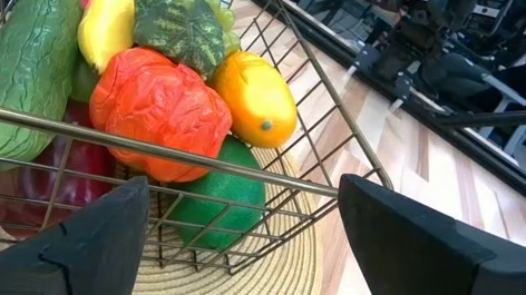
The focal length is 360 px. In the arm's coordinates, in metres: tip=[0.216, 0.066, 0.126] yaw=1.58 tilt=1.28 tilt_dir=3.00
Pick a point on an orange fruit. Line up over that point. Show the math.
Orange fruit: pixel (247, 82)
Where the gripper would land: below the picture
Offset right in the picture ≈ 0.031 m
Offset up in the picture ≈ 0.130 m
Picture right, in the arm's axes = (cos(yaw), sin(yaw)) = (cos(1.58), sin(1.58)) = (-0.009, 1.000)
Picture up, in the arm's axes = (-sin(yaw), cos(yaw)) = (-1.000, -0.009)
Move = offset right × picture right + offset up × picture up = 0.031 × (-0.009, 1.000) + 0.130 × (-1.000, -0.009) = (-0.130, 0.030) m
Target = tip + move = (0.216, 0.066) + (-0.130, 0.030) = (0.086, 0.096) m
Distance to move = √((-0.130)² + 0.030²) = 0.133 m
Already lined up (within 0.02 m)? 0.133 ≥ 0.02, so no
